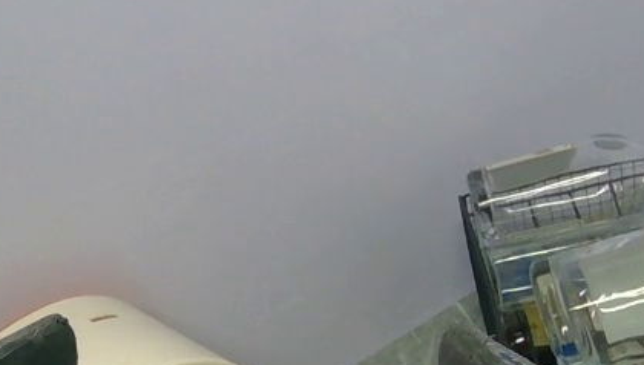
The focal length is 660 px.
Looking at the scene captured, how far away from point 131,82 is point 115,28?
44 mm

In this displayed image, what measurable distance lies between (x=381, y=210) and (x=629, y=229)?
242mm

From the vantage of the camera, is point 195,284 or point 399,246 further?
point 399,246

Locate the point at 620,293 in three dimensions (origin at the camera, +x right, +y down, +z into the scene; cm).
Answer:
(21.9, 8.3, 49.4)

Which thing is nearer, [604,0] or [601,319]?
[601,319]

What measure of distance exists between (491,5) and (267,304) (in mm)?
392

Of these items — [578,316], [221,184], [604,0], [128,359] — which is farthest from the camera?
[604,0]

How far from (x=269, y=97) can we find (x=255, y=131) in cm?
3.4

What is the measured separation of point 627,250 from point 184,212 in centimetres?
37.3

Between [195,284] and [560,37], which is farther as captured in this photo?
[560,37]

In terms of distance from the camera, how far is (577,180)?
664 mm

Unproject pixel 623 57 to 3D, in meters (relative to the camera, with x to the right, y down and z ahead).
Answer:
(0.364, -0.149, 0.843)

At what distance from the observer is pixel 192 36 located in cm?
58.1

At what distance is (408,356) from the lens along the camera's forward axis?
2.406ft

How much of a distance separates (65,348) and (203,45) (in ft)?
1.575

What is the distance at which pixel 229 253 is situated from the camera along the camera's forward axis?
643mm

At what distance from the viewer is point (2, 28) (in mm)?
508

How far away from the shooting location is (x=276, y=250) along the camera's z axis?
66.7 cm

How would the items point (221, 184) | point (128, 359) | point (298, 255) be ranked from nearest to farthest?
1. point (128, 359)
2. point (221, 184)
3. point (298, 255)

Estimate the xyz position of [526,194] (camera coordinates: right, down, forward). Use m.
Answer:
(0.196, 0.013, 0.653)

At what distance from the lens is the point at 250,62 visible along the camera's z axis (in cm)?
61.2

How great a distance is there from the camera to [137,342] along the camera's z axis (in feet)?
1.526

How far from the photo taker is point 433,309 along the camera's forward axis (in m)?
0.786
